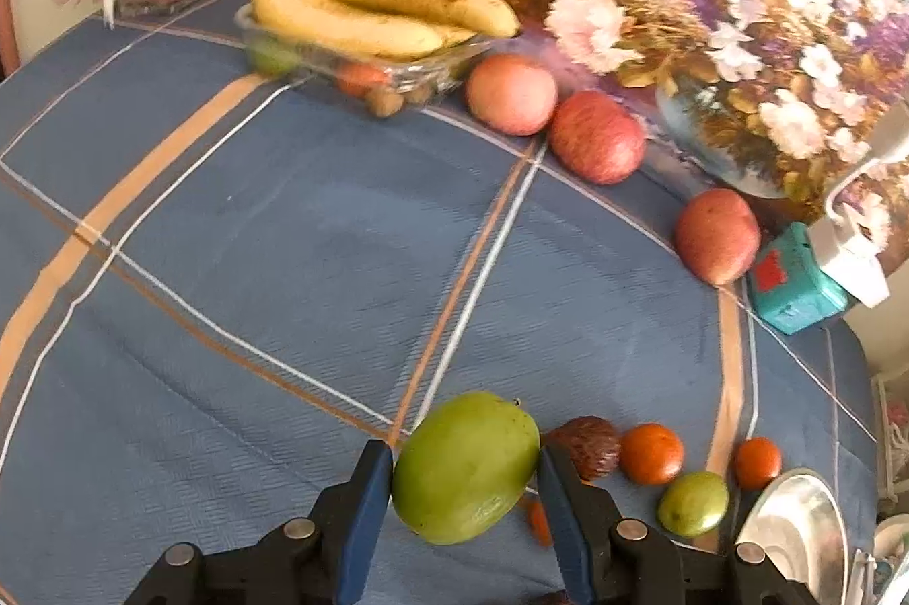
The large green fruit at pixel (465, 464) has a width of 0.035 m.
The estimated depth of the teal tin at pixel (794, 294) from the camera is 0.283 m.
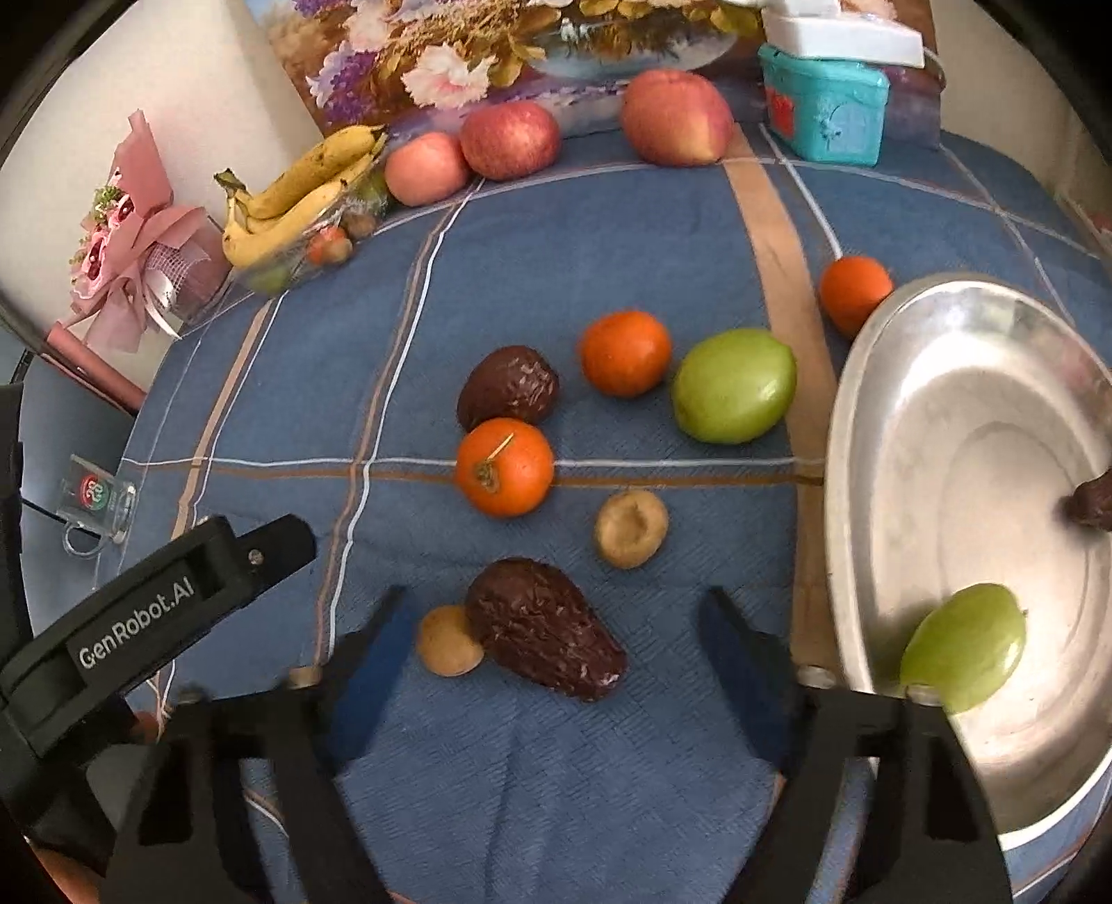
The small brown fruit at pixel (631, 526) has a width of 0.022 m.
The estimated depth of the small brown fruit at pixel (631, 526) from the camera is 0.132 m.
